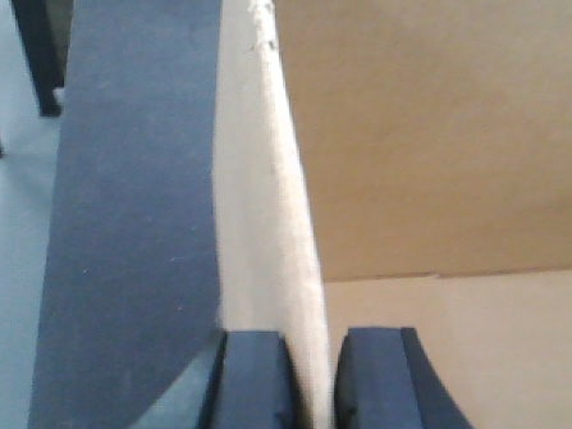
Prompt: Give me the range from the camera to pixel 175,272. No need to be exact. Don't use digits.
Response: forty-nine centimetres

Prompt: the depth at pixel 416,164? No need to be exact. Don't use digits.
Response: thirty-one centimetres

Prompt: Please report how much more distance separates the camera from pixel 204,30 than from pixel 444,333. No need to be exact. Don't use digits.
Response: thirty-one centimetres

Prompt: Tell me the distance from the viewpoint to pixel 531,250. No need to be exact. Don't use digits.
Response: forty centimetres

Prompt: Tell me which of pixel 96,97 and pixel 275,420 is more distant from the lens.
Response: pixel 96,97

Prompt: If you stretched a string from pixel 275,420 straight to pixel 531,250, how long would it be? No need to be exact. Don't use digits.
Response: thirty-five centimetres

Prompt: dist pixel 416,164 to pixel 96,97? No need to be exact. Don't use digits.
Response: forty centimetres

